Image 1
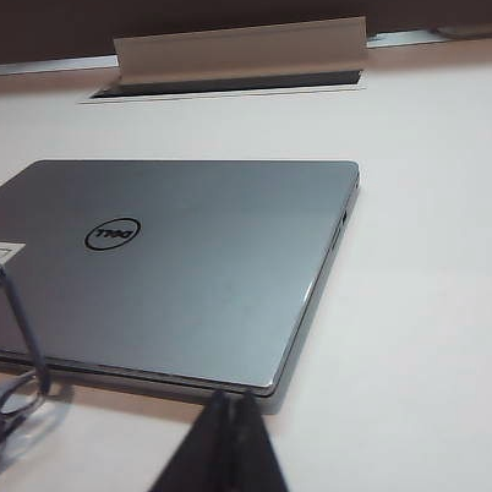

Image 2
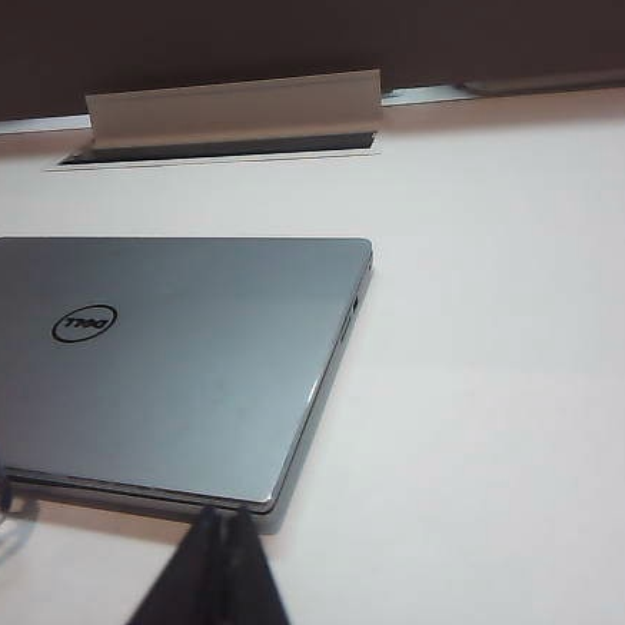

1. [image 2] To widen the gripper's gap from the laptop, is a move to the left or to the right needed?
right
